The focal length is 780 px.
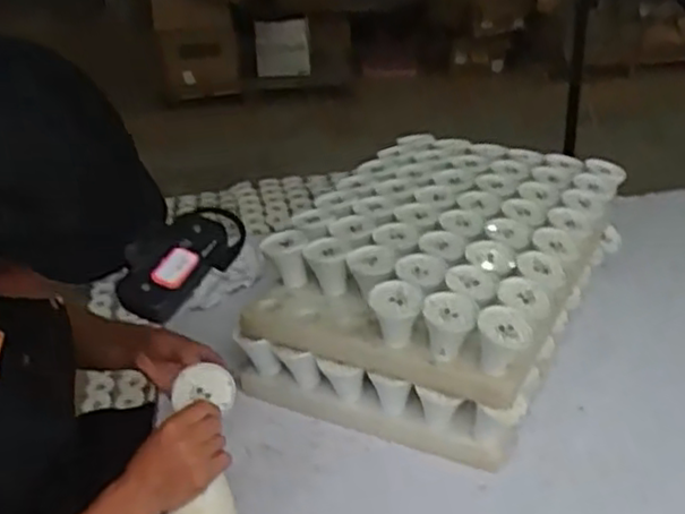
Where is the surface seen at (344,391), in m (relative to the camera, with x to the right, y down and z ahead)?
(0.003, 0.172, 0.997)

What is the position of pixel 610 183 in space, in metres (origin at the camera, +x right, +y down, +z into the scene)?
(0.419, -0.114, 1.215)

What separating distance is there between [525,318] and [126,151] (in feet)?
1.555

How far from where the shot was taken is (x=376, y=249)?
101.9 centimetres

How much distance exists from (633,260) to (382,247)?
2.005 feet

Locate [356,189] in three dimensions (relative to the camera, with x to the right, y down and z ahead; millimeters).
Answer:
(21, -102, 1197)

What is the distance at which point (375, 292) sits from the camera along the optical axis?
90.1 cm

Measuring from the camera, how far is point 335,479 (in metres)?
0.914

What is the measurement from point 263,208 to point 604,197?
4.303ft

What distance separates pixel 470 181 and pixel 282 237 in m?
0.318

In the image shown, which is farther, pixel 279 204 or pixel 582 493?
pixel 279 204

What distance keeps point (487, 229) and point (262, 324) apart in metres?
0.324

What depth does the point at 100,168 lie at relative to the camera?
0.616 m

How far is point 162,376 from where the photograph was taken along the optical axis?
929 millimetres

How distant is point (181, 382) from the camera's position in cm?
82.7

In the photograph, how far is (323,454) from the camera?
94.7cm

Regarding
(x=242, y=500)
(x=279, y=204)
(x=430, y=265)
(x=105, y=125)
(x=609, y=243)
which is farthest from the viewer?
(x=279, y=204)

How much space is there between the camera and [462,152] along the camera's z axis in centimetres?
132.5

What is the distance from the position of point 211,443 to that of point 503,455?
1.143ft

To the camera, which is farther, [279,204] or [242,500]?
[279,204]

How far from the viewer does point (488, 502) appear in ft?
2.892

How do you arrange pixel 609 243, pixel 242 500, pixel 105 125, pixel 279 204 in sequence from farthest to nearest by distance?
pixel 279 204, pixel 609 243, pixel 242 500, pixel 105 125
